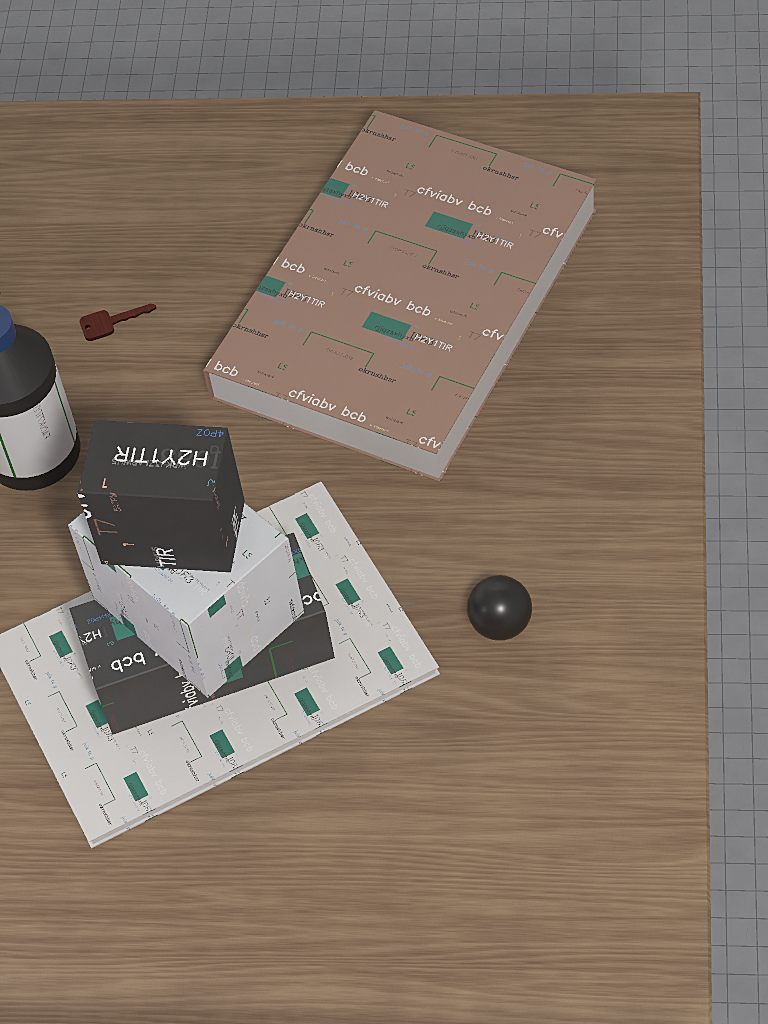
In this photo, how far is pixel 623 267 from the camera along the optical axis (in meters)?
1.634

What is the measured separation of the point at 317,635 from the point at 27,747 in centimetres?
19.1

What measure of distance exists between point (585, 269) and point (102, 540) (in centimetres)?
45.6

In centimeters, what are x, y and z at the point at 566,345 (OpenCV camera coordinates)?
(12.1, -11.0, 160.1)

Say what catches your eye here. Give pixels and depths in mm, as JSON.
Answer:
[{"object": "book", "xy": [403, 294], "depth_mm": 1596}, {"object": "ball", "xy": [499, 607], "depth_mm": 1448}]

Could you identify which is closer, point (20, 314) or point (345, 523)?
point (345, 523)

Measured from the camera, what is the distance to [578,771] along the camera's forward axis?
56.02 inches

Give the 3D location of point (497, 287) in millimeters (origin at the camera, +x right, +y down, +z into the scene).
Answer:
(75, -148, 1592)

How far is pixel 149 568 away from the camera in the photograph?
135.4cm

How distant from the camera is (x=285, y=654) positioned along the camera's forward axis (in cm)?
144.7

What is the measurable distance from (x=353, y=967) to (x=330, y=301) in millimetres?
460

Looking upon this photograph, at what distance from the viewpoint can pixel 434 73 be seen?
296.6 centimetres

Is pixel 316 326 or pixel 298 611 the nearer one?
pixel 298 611

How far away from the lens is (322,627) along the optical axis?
4.716 feet

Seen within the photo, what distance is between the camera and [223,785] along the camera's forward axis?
1.438 m

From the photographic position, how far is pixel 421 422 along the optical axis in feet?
5.039

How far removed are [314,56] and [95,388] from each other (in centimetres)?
147.2
